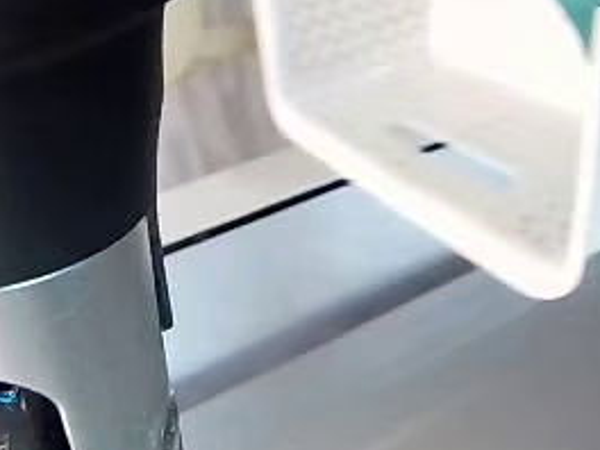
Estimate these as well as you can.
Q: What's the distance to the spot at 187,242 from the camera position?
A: Approximately 0.570 meters.
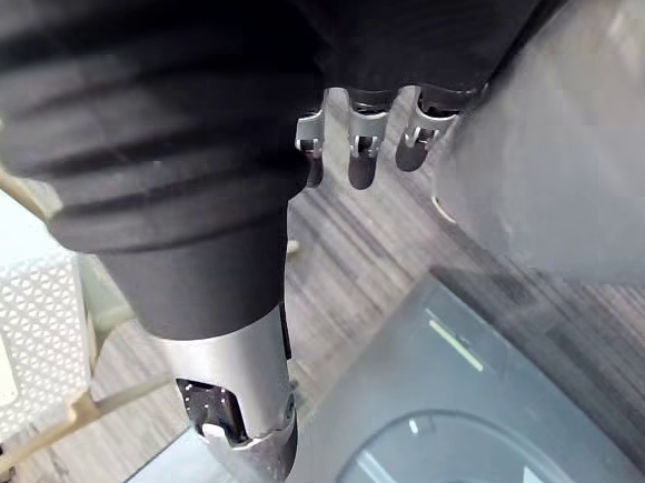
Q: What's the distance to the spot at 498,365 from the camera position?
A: Approximately 0.507 meters.
